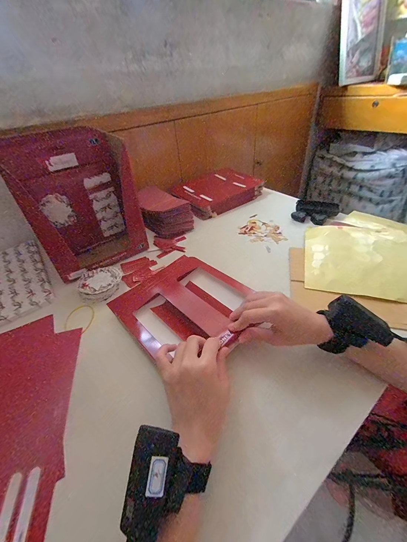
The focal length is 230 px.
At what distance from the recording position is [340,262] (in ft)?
1.528

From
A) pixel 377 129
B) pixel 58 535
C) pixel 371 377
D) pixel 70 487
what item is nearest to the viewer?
pixel 58 535

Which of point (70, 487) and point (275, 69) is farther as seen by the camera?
point (275, 69)

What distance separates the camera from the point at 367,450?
0.306m

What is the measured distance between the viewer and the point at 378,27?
3.763 ft

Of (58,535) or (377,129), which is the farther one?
(377,129)

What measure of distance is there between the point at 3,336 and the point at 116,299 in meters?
0.191

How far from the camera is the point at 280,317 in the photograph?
30.6 cm

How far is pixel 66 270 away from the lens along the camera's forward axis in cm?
49.5

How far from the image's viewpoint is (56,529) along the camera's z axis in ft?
0.733

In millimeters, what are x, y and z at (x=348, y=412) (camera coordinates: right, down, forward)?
(186, 182, 295)

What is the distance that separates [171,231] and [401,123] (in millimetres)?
1166

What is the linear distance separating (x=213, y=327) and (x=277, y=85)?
1199mm

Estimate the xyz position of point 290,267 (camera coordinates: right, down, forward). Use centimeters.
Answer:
(18.7, -0.7, 49.2)

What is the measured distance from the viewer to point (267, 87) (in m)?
1.013

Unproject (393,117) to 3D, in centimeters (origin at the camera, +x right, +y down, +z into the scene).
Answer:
(83.4, -67.6, 100.9)

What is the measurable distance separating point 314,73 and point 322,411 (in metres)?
1.378

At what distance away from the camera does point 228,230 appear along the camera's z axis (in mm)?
622

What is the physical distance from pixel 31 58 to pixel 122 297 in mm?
559

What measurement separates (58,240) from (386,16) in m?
1.809

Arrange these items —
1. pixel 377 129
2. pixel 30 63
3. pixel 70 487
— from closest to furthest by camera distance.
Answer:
pixel 70 487 → pixel 30 63 → pixel 377 129

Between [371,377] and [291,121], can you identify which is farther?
[291,121]

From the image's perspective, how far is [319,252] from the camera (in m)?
0.496
